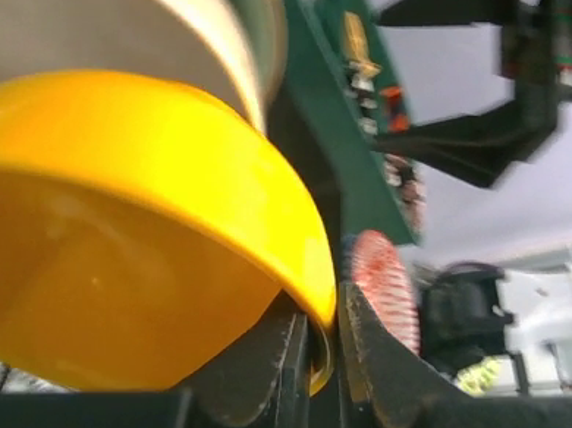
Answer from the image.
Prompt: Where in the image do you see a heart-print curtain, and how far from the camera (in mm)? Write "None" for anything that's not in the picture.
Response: None

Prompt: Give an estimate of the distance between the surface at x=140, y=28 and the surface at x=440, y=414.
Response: 137 millimetres

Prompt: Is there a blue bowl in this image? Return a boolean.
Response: false

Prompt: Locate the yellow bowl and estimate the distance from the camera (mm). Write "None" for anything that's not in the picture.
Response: x=93, y=245, 172 millimetres

